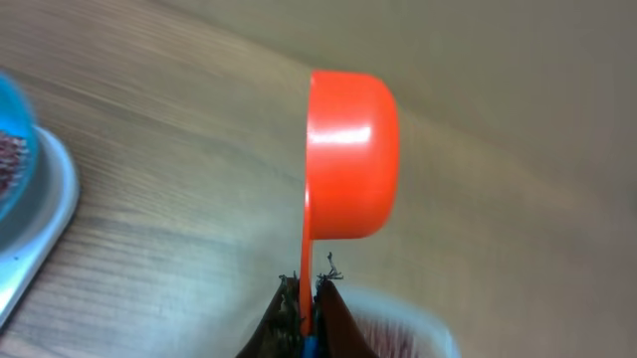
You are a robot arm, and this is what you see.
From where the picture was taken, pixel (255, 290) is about 29.5 centimetres away.
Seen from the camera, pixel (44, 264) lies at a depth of 26.7 centimetres.
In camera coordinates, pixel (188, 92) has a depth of 35.5 centimetres.
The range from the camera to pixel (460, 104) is 43.8 centimetres.
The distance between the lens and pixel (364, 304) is 30.6 centimetres.
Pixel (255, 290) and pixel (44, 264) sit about 17.6 centimetres from each other.
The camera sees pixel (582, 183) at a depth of 43.6 centimetres.
